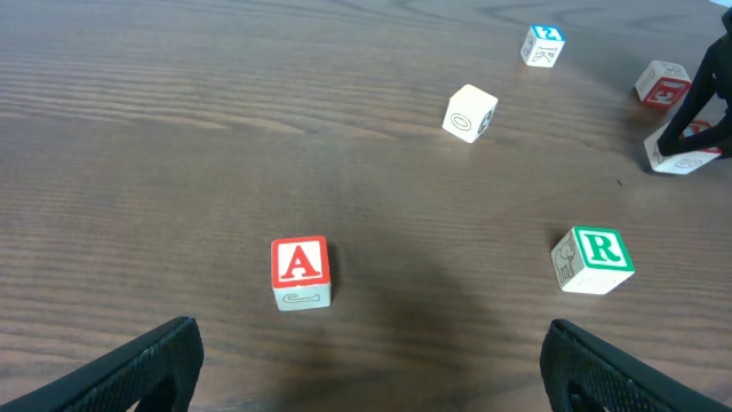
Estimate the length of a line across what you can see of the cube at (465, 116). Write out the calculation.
True span ≈ 4.0 cm
Endpoints: (456, 136), (479, 90)
Span in the image = √((479 - 456)² + (136 - 90)²) = 51 px
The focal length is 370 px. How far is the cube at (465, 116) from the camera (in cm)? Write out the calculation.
Distance = focal length · true span / span in the image = 370 · 4.0 / 51 = 29.0 cm
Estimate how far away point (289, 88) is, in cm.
33.7
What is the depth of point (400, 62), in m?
0.377
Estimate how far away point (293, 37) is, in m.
0.390
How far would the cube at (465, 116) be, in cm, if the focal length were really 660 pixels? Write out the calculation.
Distance = focal length · true span / span in the image = 660 · 4.0 / 51 = 51.8 cm
